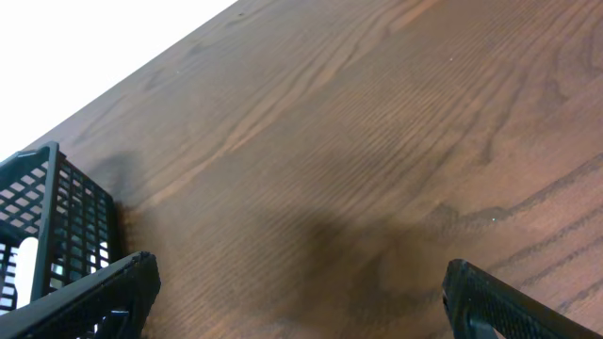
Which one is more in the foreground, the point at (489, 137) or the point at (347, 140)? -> point at (489, 137)
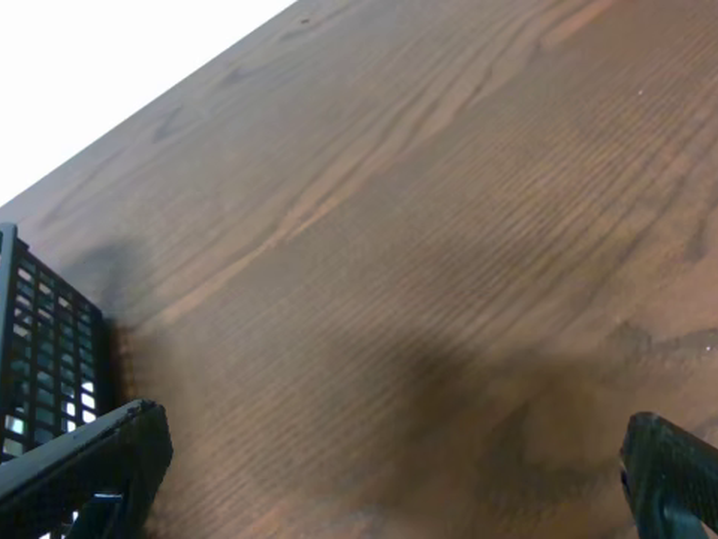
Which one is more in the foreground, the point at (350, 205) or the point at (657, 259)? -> point at (657, 259)
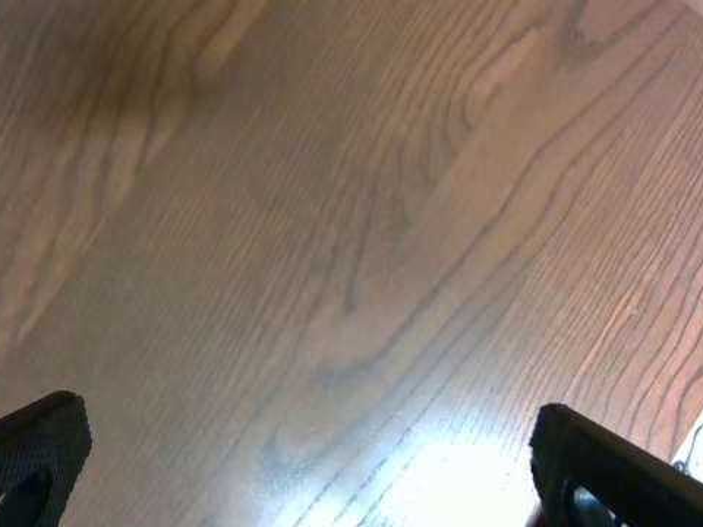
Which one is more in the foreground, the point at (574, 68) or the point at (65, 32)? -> point at (65, 32)
